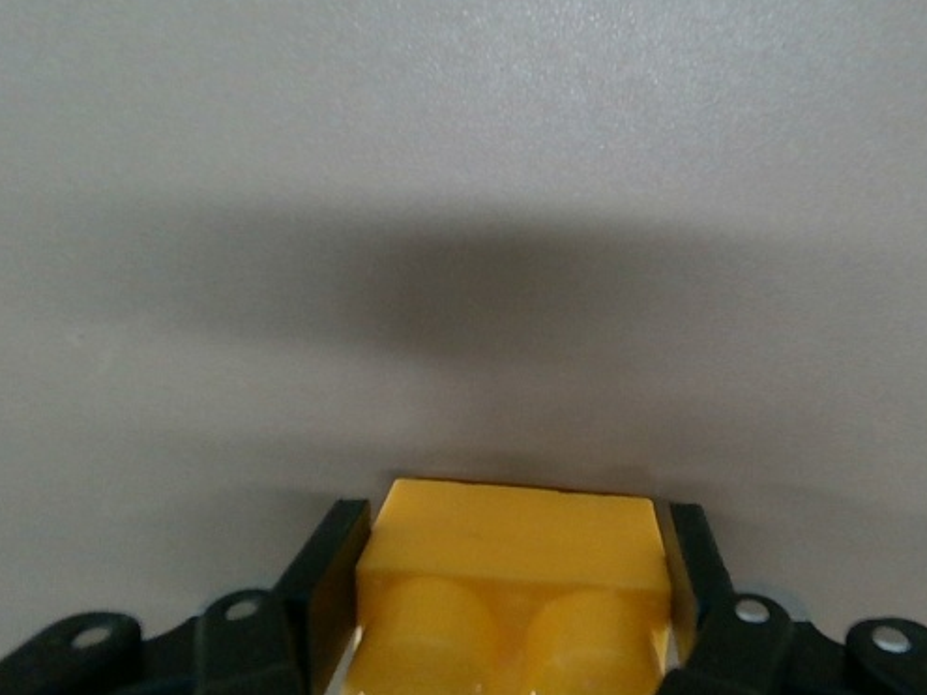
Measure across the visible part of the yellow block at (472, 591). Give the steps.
Actual size ≈ 5.9 cm
Opposite edges: (358, 591), (669, 591)
Size in the image = 669 - 358 = 311 px
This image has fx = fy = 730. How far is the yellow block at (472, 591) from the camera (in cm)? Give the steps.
Depth = focal length * actual size / size in the image = 730 * 5.9 / 311 = 13.8 cm
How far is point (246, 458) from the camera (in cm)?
17.1
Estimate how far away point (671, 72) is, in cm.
16.1
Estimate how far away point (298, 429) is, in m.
0.171
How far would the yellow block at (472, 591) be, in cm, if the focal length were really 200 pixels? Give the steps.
Depth = focal length * actual size / size in the image = 200 * 5.9 / 311 = 3.8 cm
